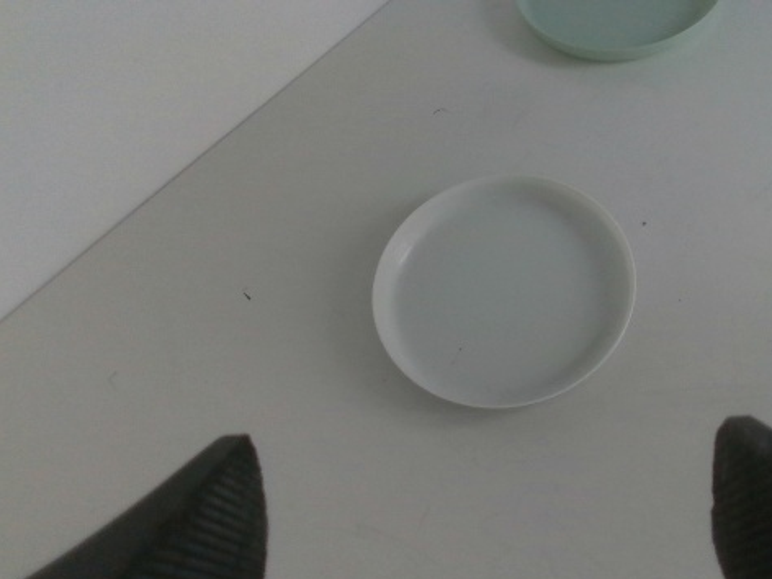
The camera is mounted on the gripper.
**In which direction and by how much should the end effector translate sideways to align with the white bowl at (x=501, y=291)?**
With respect to the gripper tips, the lateral displacement of the white bowl at (x=501, y=291) is 2.0 cm to the right.

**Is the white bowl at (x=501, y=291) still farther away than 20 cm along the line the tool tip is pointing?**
Yes.

